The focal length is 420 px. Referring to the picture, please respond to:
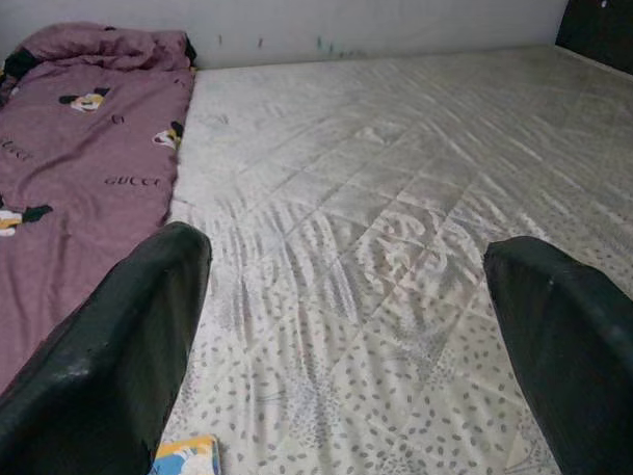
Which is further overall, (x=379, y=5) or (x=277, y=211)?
(x=379, y=5)

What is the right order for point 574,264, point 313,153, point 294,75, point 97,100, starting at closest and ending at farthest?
point 574,264 < point 313,153 < point 97,100 < point 294,75

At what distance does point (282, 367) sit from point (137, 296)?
1.426 ft

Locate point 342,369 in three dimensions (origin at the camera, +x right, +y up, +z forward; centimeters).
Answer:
(2.9, -14.7, 47.6)

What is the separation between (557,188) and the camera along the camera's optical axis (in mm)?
761

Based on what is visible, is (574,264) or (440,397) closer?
(574,264)

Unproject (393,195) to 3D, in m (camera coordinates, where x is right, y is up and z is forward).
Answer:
(0.134, 0.073, 0.740)

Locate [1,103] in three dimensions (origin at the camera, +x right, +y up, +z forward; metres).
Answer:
(-0.849, 0.362, 1.124)

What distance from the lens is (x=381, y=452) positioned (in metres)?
0.407

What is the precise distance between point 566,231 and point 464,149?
0.935 ft

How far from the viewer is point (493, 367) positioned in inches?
18.73

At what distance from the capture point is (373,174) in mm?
796

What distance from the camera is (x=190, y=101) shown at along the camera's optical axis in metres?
1.068

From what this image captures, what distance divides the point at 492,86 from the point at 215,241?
0.928 metres

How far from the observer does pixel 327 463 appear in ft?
1.310

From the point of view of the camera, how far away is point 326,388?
458mm

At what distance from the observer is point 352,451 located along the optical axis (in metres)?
0.408

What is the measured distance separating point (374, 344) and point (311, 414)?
11.3 cm

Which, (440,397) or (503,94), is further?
(503,94)

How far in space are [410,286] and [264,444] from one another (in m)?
0.274

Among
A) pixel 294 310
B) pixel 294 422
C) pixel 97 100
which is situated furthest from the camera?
pixel 97 100

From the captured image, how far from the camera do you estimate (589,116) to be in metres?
1.015

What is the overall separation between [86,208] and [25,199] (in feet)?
0.396
